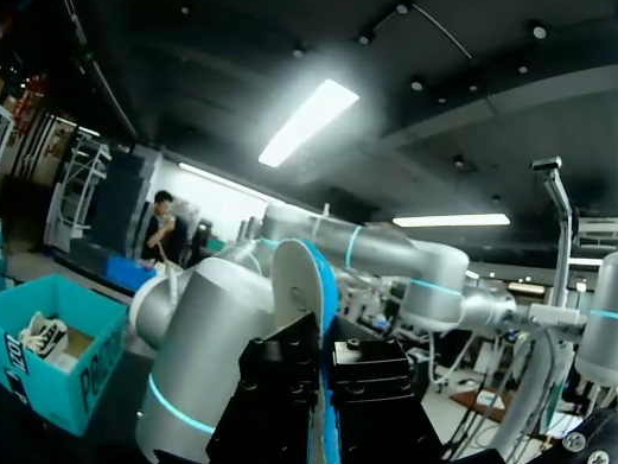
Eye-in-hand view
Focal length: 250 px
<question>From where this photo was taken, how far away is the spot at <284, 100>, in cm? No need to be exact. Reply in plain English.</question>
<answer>The camera sees the spot at <284, 100> at a depth of 256 cm.</answer>
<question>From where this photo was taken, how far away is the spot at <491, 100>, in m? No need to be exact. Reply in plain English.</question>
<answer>The distance from the camera to the spot at <491, 100> is 1.32 m.</answer>
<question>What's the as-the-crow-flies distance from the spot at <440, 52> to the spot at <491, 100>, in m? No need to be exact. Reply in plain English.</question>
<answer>As the crow flies, the spot at <440, 52> to the spot at <491, 100> is 0.55 m.</answer>
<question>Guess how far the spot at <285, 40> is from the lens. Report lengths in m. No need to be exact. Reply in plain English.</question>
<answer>The distance between the lens and the spot at <285, 40> is 1.76 m.</answer>
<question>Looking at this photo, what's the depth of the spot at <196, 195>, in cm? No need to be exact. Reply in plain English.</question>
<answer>The spot at <196, 195> has a depth from the camera of 425 cm.</answer>
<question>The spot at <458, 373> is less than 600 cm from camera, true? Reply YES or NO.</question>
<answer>YES</answer>
